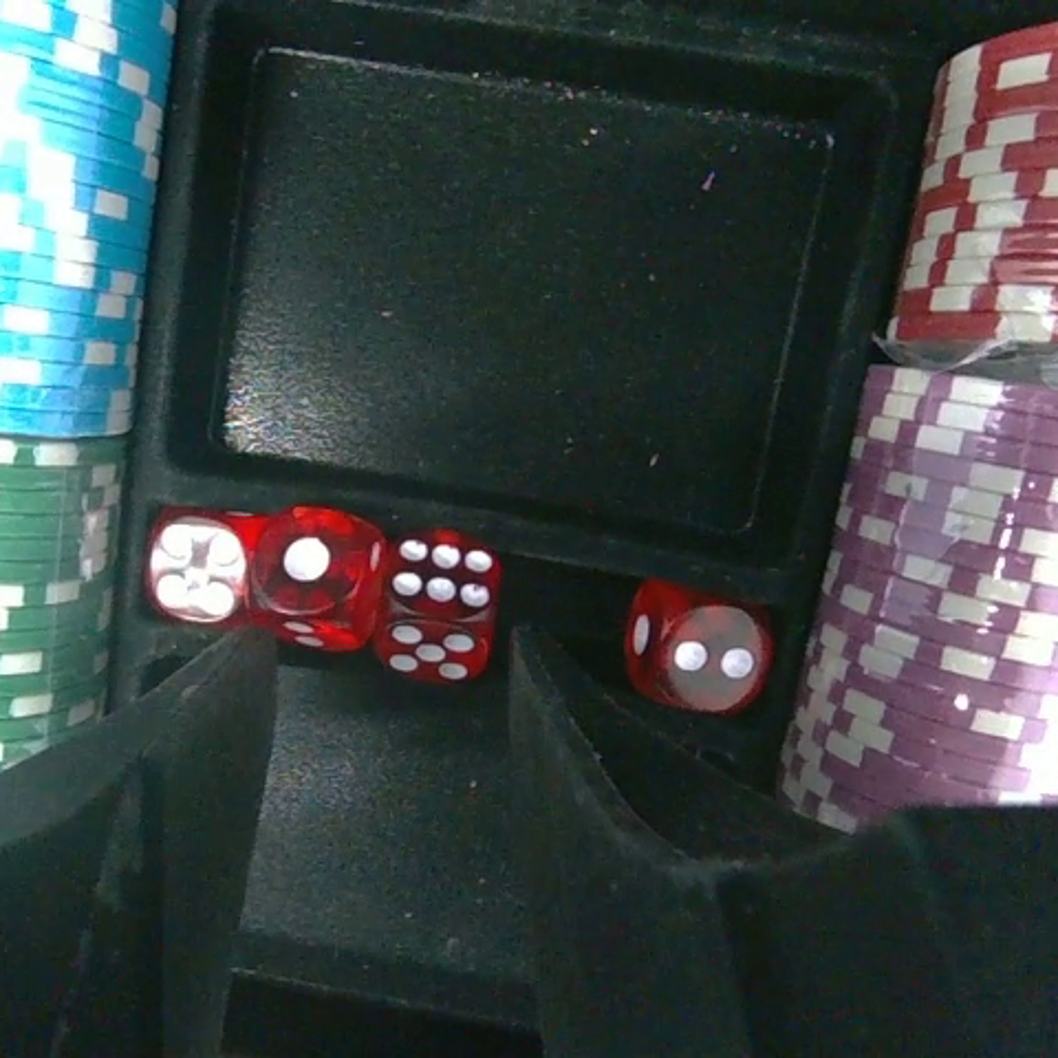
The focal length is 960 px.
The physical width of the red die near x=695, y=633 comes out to 21 mm.
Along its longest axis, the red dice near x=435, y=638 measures 24 mm.
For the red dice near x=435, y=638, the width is 16 mm.
